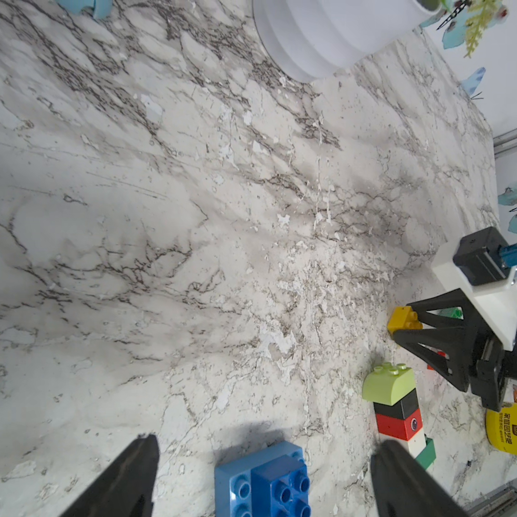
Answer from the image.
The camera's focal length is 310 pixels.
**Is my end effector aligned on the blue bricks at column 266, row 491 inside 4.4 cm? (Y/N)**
N

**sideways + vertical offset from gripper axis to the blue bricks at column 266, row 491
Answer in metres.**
right: 0.002 m, then down: 0.105 m

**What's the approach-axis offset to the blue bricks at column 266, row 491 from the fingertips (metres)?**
0.049 m

